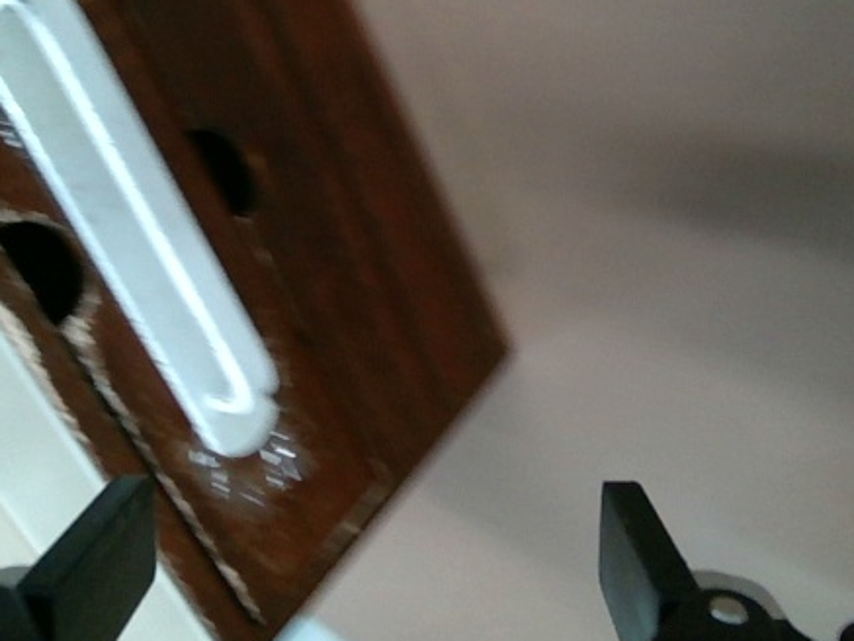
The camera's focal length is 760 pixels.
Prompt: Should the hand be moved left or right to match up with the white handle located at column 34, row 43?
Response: left

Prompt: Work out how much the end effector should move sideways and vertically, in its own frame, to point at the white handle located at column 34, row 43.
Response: 0.123 metres to the left / 0.092 metres up

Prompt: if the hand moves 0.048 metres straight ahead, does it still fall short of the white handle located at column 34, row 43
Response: yes

